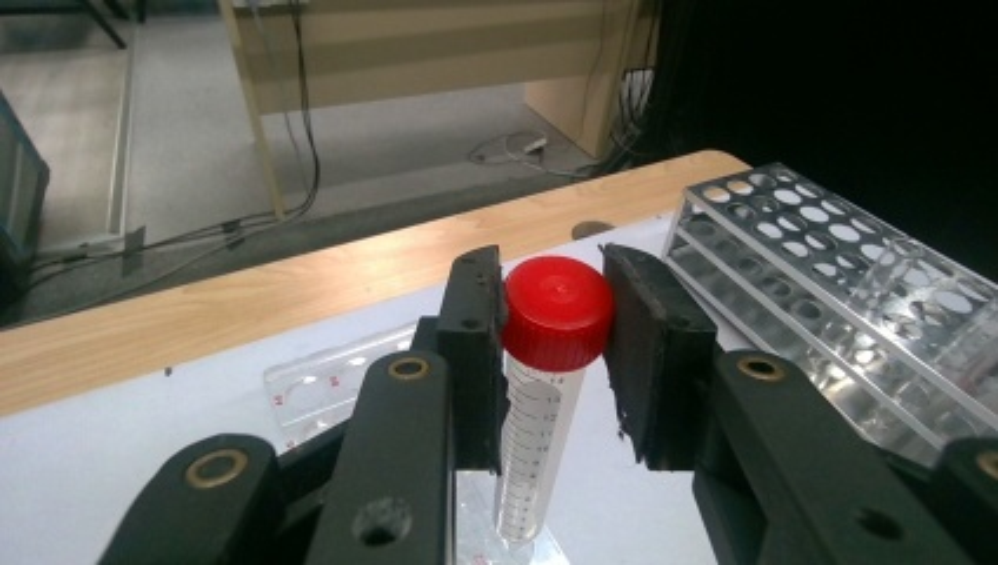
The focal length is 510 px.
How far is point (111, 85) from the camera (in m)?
2.235
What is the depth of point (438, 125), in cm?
209.5
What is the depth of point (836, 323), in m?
0.296
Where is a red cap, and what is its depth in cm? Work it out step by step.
Position in the image: (559, 297)
Opposite edges: (509, 310), (610, 318)
Size in pixels = √((610 - 509)² + (318 - 310)²) = 101 px
Real size ≈ 2.0 cm
Depth = focal length × real size / size in pixels = 510 × 2.0 / 101 = 10.1 cm
